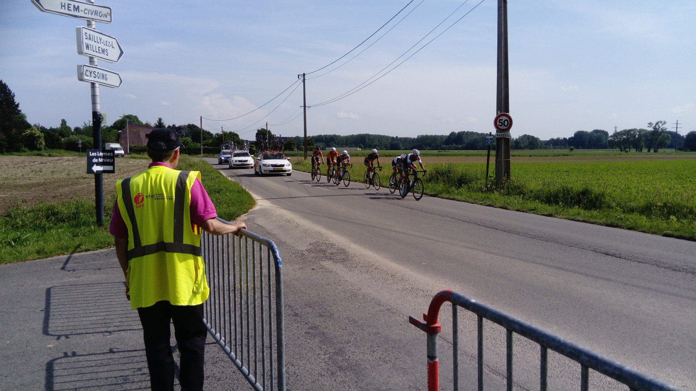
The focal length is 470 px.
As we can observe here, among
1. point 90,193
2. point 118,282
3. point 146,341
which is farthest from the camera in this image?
point 90,193

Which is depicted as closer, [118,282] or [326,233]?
[118,282]

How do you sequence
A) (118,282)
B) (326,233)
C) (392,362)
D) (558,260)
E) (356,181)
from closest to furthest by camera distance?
(392,362) → (118,282) → (558,260) → (326,233) → (356,181)

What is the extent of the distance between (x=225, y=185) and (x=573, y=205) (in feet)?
39.4

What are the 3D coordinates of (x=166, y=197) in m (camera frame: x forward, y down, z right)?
(2.87, 0.01, -1.10)

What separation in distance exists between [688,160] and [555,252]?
78270 millimetres

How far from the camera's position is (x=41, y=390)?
3.45 metres

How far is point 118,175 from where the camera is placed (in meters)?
33.2

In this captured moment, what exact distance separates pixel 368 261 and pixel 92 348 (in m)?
4.07

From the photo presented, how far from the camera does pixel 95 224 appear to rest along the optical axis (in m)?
9.74

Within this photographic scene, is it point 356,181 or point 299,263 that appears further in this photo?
point 356,181

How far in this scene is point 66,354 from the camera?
4.04m

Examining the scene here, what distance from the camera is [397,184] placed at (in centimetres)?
1755

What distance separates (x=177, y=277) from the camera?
290cm

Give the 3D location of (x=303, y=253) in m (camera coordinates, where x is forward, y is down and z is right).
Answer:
(7.84, 0.97, -0.73)

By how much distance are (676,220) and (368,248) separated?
767 cm

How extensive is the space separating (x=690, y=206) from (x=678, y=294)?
24.5 feet

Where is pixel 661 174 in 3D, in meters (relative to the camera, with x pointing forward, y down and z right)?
(34.53, -1.53, 23.00)

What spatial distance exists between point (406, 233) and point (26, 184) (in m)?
23.7

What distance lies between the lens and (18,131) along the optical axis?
77938 mm

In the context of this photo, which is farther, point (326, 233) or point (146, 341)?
point (326, 233)

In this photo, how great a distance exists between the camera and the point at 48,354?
13.2 ft

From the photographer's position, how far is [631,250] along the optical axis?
312 inches
